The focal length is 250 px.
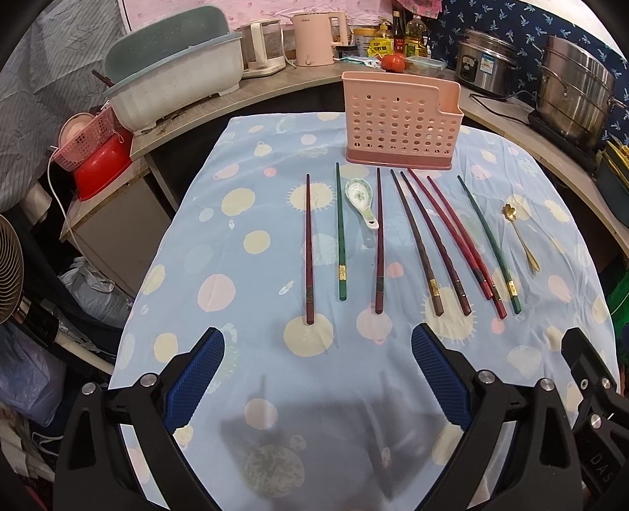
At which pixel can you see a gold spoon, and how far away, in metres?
(518,237), 0.260 metres

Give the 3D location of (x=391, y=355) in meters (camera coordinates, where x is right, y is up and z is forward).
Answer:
(0.070, -0.091, 0.203)

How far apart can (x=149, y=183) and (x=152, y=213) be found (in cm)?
9.7

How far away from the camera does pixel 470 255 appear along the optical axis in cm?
25.5

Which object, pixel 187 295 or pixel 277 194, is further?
pixel 277 194

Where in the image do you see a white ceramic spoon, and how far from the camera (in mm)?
(361, 201), 323 mm

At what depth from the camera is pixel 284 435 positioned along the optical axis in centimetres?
16.7

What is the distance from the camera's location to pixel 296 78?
594 mm

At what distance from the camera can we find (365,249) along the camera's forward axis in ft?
0.914

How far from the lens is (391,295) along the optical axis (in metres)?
0.241

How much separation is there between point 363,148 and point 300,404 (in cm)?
36.1

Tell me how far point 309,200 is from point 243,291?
15.5cm

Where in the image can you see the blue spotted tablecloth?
(243,398)

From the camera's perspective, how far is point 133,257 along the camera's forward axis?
25.43 inches

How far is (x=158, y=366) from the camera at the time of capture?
20.1cm

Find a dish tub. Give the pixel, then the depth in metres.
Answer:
(172, 82), 0.432 metres

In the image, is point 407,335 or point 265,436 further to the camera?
point 407,335

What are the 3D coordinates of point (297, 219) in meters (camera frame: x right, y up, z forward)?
(-0.022, 0.046, 0.316)

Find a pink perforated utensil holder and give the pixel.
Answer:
(399, 120)

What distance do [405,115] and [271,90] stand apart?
0.407 metres

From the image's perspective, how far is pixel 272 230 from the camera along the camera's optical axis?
0.309 m

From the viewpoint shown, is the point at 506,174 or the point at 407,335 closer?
the point at 407,335
